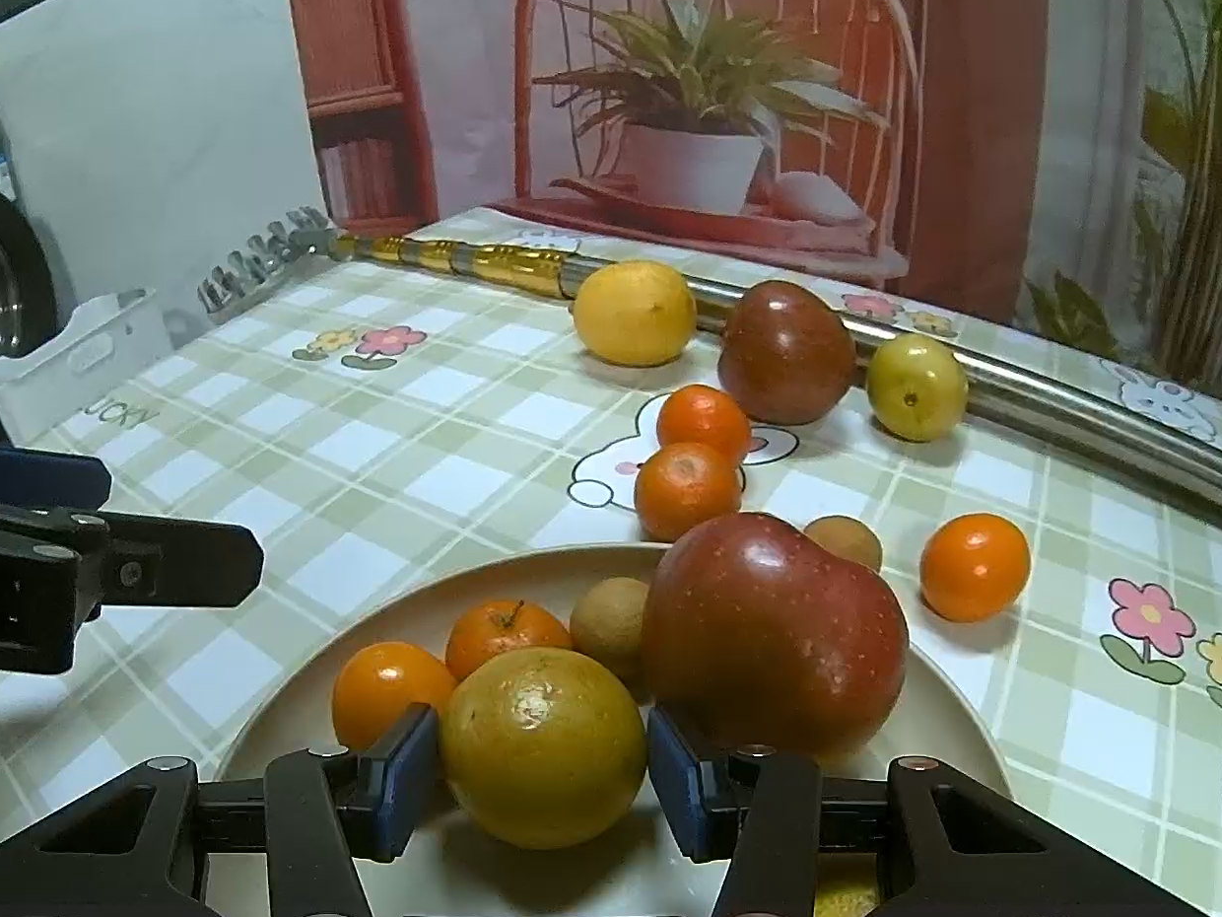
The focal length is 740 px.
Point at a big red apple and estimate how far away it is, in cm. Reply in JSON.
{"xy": [775, 634], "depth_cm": 15.4}
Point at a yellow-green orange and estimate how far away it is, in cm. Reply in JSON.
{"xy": [543, 747], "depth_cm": 12.8}
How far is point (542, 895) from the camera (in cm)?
16.4
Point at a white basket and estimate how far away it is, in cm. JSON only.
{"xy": [75, 358], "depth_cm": 99.0}
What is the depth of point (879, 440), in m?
0.307
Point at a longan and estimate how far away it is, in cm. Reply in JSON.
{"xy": [612, 624], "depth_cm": 20.1}
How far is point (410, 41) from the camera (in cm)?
68.7
